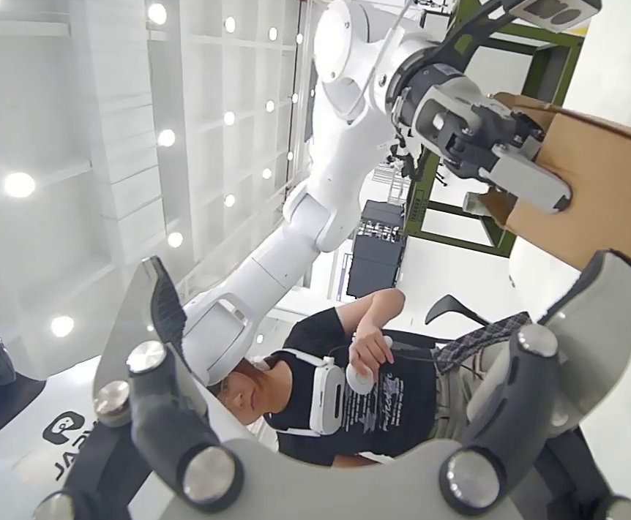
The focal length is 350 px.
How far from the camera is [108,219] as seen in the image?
4353 millimetres

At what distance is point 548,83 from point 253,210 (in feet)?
19.910

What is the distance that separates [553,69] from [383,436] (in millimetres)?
1166

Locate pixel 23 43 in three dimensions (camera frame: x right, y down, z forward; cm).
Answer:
(-279.0, -204.5, 328.4)

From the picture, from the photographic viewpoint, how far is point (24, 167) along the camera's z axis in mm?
3566

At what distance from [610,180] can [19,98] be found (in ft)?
15.240

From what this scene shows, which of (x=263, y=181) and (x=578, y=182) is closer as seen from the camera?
(x=578, y=182)

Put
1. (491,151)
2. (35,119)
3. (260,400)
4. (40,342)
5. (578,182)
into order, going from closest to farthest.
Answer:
(578,182) < (491,151) < (260,400) < (35,119) < (40,342)

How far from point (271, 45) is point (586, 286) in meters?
7.141

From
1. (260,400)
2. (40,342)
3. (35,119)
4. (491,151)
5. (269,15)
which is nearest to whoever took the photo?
(491,151)

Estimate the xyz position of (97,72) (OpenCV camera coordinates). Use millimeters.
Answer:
(-2318, -1963, 3719)

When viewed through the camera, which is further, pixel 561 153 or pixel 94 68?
pixel 94 68

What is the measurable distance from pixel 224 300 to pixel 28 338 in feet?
14.640

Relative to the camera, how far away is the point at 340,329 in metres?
0.989

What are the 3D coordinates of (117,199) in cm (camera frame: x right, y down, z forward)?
(-232.7, -69.3, 425.0)

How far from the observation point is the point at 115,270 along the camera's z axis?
4581 mm

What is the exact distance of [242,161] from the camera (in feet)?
20.269

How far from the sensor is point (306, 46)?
6.772 meters

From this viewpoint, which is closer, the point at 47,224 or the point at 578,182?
the point at 578,182

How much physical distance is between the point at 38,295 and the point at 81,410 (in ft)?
14.720

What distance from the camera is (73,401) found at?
0.381m

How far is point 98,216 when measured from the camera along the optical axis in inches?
170.63

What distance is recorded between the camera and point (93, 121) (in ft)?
12.771
